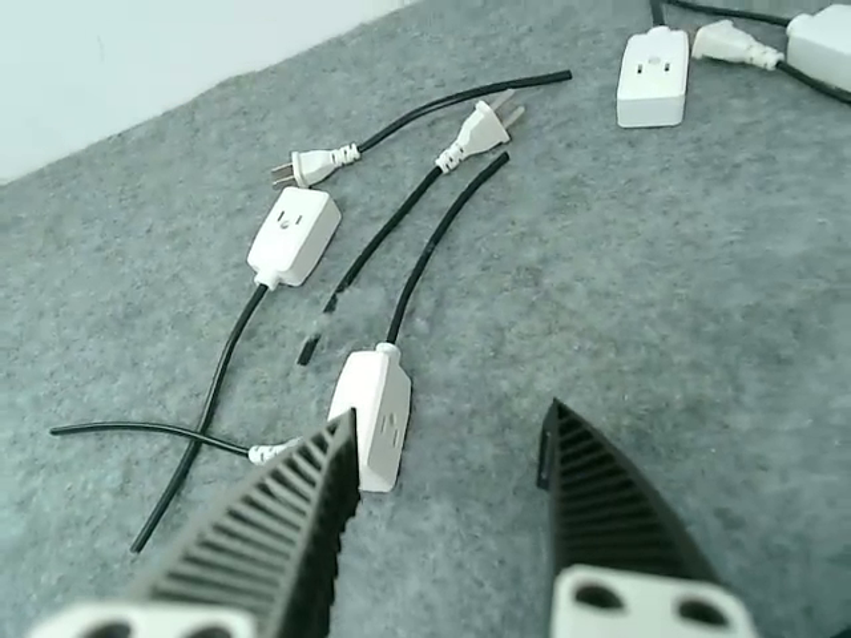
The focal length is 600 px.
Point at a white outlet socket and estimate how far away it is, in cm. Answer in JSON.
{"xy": [372, 415], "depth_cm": 22.0}
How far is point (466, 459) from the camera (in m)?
0.23
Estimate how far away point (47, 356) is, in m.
0.34
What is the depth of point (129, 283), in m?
0.35
